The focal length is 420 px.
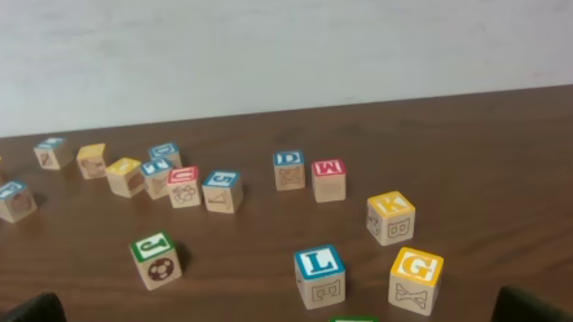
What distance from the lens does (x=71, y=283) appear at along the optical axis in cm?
34.2

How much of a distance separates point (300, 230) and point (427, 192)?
13.6cm

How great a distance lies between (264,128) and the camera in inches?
22.71

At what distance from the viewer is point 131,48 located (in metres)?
0.575

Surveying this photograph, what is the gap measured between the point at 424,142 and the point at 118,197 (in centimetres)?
35.9

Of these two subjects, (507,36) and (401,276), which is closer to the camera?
(401,276)

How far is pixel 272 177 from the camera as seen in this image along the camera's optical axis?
463mm

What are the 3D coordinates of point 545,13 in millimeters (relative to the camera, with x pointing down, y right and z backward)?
(-198, 348, -582)

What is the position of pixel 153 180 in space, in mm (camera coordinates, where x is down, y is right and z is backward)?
(20, -139, -432)

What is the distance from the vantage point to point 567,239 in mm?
344

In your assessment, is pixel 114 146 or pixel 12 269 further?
pixel 114 146

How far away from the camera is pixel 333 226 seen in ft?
1.255

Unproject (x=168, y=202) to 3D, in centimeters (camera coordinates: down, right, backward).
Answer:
(4.4, -12.4, -43.7)

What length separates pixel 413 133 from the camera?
20.88 inches

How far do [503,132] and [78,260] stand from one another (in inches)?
19.23

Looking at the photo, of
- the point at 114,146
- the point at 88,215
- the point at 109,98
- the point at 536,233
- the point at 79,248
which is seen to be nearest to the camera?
the point at 536,233

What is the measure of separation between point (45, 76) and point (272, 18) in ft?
1.088

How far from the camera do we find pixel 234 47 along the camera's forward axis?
0.582 m

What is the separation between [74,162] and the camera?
53.6 centimetres

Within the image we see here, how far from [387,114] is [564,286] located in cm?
33.0

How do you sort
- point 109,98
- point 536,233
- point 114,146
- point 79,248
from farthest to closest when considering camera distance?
1. point 109,98
2. point 114,146
3. point 79,248
4. point 536,233

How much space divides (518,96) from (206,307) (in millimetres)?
526

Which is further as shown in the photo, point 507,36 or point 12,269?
point 507,36
